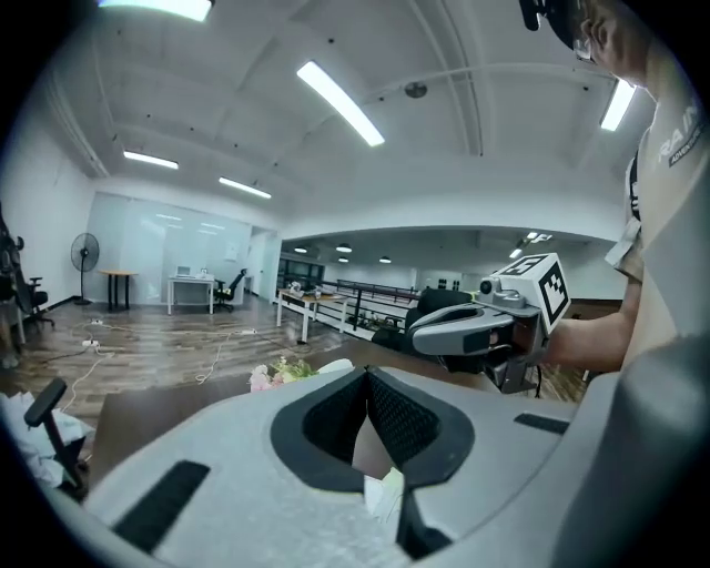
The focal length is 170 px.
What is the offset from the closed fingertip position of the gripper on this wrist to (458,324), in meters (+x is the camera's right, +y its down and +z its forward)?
(0.079, -0.018, 0.023)

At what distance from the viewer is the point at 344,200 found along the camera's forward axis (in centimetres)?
348.3

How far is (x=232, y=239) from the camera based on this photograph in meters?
3.856

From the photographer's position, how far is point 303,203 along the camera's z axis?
4340 millimetres

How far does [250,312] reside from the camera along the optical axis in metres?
3.692

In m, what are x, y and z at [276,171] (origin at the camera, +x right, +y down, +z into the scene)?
(-2.034, -2.765, 3.422)

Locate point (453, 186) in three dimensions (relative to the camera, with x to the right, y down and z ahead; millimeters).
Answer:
(1476, -1533, 2236)

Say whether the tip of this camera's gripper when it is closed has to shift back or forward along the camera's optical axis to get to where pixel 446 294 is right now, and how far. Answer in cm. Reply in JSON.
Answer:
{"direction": "forward", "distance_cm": 83.7}

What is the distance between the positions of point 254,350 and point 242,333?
2.193 feet

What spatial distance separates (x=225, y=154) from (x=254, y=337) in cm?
402.5

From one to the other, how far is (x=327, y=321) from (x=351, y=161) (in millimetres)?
3551

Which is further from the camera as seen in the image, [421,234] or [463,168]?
[421,234]

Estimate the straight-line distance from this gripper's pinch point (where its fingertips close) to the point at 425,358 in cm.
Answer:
91.4

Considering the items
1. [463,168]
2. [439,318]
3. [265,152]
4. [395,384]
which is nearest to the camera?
[395,384]

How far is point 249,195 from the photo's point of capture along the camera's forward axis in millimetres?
3914

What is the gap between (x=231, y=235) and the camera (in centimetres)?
381.8

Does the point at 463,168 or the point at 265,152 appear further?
the point at 265,152

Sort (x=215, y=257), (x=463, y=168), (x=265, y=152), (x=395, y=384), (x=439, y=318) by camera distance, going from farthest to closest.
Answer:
(x=215, y=257) → (x=265, y=152) → (x=463, y=168) → (x=439, y=318) → (x=395, y=384)

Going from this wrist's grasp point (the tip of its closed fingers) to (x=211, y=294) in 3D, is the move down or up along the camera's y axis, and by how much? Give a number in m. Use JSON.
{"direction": "down", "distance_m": 0.191}

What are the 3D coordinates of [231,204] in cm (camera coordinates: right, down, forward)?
(-345.3, -213.2, 362.1)

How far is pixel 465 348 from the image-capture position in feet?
0.407

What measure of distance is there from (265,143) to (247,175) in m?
1.432

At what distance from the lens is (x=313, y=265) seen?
529.8cm

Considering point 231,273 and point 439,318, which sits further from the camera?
point 231,273

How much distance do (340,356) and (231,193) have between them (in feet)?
16.938

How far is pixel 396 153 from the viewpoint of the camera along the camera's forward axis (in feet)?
8.374

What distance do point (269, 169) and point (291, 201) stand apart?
140.1 cm
